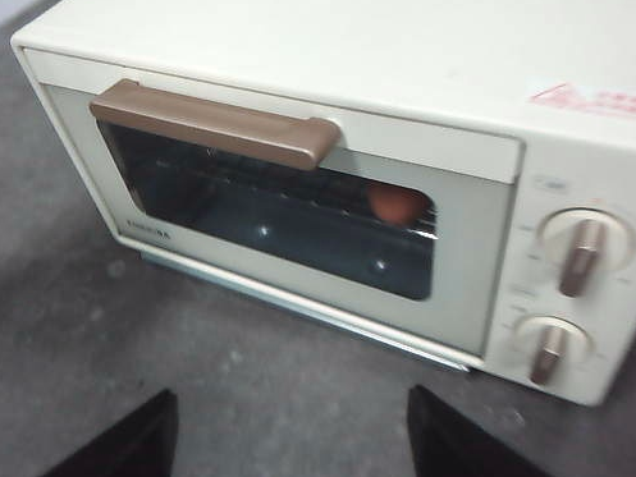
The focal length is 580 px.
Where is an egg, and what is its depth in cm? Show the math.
Position in the image: (397, 205)
Endpoints: (367, 198), (423, 212)
Apparent size = √((423 − 367)² + (212 − 198)²) = 58 px
Physical size ≈ 3.4 cm
Depth = focal length × physical size ÷ apparent size = 580 × 3.4 ÷ 58 = 34.0 cm
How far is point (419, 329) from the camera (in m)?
0.362
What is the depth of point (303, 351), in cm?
41.3
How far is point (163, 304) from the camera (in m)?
0.458
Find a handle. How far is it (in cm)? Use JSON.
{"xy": [294, 142], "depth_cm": 25.6}
